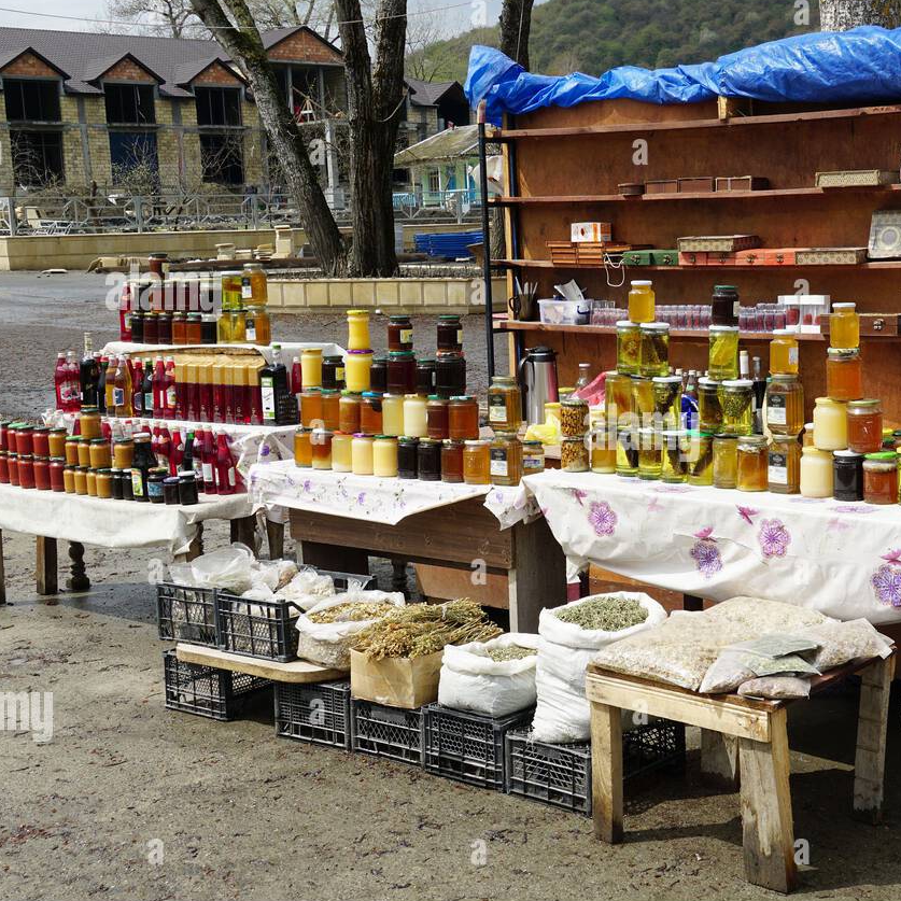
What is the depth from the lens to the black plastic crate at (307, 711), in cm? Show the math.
Opposite edges: (274, 715), (351, 715)
True span across the line of sight ≈ 29.9 cm
Span in the image = 351 - 274 = 77 px
Focal length ≈ 1390 px
Depth = focal length · true span / span in the image = 1390 · 29.9 / 77 = 539.8 cm
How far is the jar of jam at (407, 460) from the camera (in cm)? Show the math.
Opposite edges: (408, 437), (406, 479)
True span across the line of sight ≈ 17.7 cm
Span in the image = √((408 - 406)² + (479 - 437)²) = 42 px
Depth = focal length · true span / span in the image = 1390 · 17.7 / 42 = 585.8 cm
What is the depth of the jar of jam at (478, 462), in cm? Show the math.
Opposite edges: (475, 440), (477, 485)
True span across the line of sight ≈ 18.2 cm
Span in the image = √((477 - 475)² + (485 - 440)²) = 45 px
Depth = focal length · true span / span in the image = 1390 · 18.2 / 45 = 562.2 cm
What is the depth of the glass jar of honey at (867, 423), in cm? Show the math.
Opposite edges: (864, 399), (864, 454)
True span across the line of sight ≈ 19.1 cm
Span in the image = 454 - 399 = 55 px
Depth = focal length · true span / span in the image = 1390 · 19.1 / 55 = 482.7 cm
